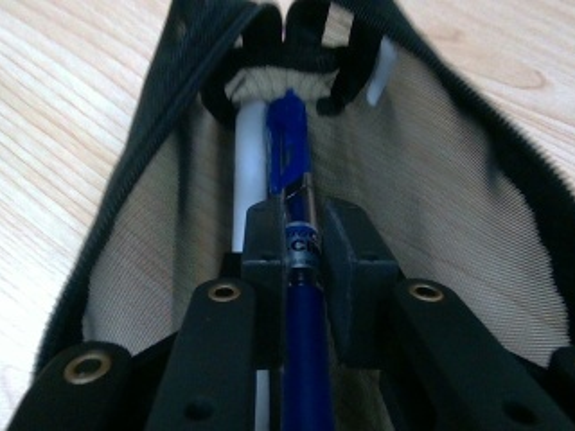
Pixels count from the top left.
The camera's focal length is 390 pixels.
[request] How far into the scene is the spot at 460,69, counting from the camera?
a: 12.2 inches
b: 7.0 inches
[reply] b: 7.0 inches
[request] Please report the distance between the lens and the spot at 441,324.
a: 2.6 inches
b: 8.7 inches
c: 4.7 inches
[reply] a: 2.6 inches
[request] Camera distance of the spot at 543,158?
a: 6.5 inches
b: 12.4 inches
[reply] a: 6.5 inches
